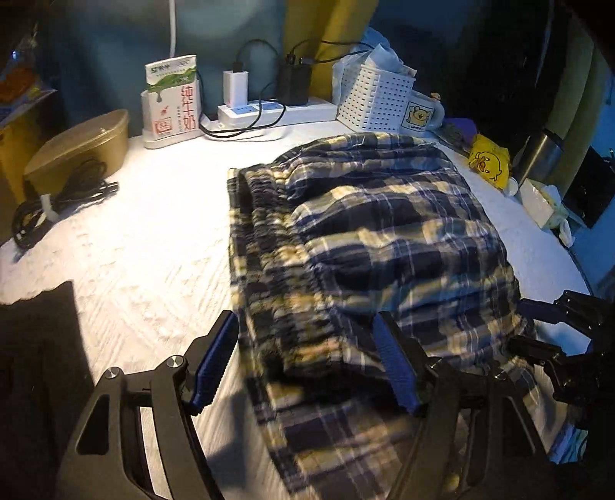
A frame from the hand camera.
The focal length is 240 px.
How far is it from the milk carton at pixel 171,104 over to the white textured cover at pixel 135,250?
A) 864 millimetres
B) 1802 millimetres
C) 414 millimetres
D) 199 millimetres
D)
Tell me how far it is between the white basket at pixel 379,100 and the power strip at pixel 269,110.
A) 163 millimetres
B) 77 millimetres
A)
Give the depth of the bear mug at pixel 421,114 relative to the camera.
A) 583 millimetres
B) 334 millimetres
B)
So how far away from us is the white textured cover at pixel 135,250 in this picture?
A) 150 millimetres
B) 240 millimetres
A)
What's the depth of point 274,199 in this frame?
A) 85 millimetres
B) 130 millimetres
B)
